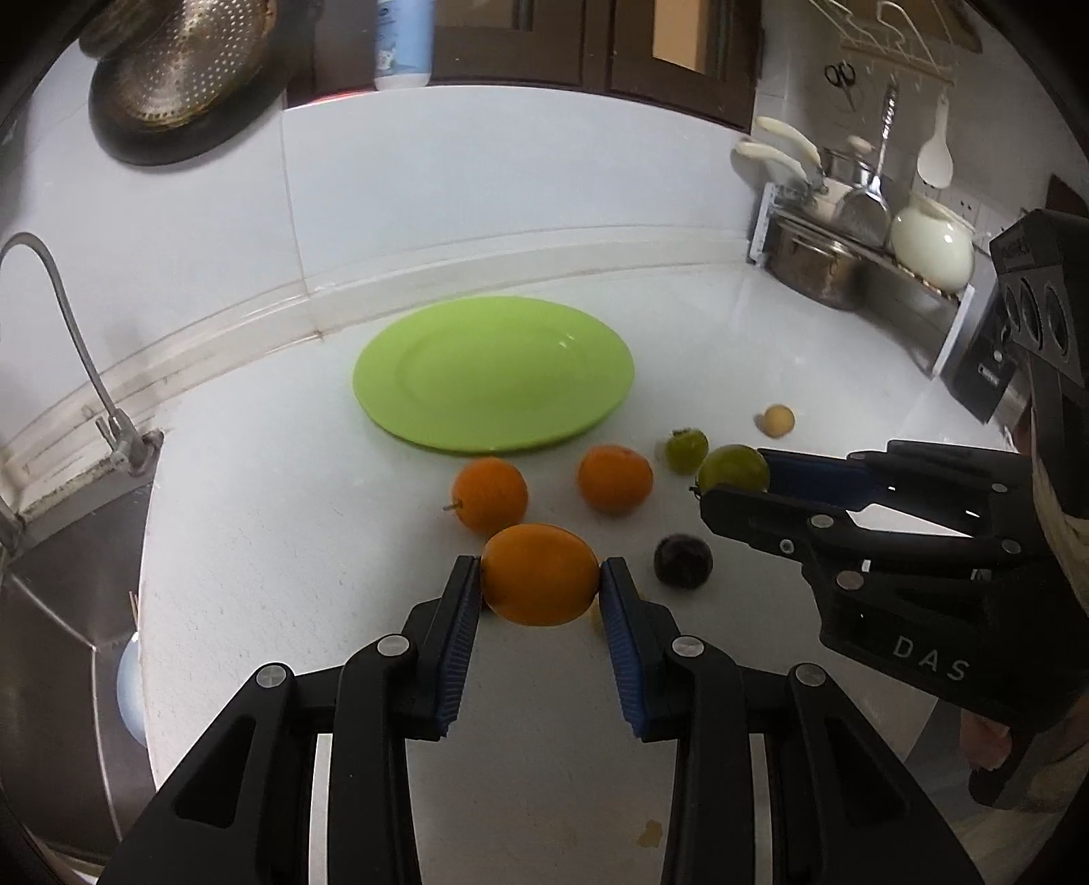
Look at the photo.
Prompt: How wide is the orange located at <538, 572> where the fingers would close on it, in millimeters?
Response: 32 millimeters

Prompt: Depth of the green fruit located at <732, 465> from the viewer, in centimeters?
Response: 13.4 centimeters

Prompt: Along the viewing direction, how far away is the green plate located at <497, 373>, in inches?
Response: 12.7 inches

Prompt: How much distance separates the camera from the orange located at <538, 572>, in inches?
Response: 4.1 inches

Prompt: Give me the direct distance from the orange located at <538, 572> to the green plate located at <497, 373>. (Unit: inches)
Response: 9.5 inches

